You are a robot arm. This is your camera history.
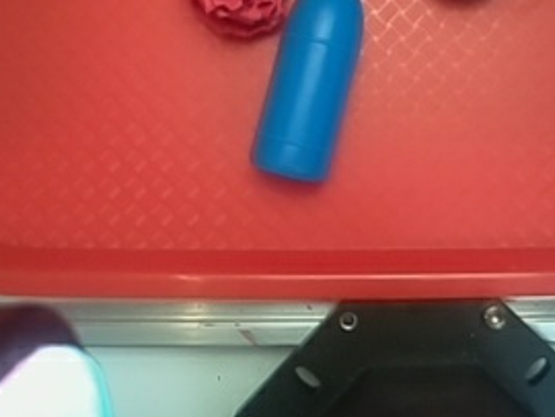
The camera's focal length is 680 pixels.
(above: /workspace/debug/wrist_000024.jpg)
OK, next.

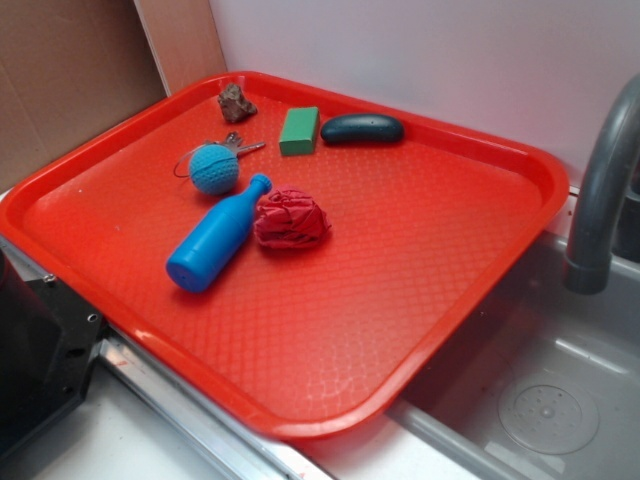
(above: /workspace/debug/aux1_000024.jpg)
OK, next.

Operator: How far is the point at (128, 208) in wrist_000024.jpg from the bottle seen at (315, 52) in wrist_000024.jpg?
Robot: 11 cm.
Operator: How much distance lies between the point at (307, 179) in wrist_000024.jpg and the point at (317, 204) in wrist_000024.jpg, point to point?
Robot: 3 cm.
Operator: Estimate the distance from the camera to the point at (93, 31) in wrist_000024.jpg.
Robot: 31 cm.
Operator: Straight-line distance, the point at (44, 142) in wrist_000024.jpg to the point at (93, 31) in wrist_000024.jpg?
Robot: 5 cm.
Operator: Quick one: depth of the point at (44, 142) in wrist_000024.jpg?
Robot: 31 cm.
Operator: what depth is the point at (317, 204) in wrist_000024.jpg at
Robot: 30 cm.
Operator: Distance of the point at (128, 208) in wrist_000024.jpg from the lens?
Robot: 31 cm.
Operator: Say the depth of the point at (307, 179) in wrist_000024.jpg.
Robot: 28 cm.
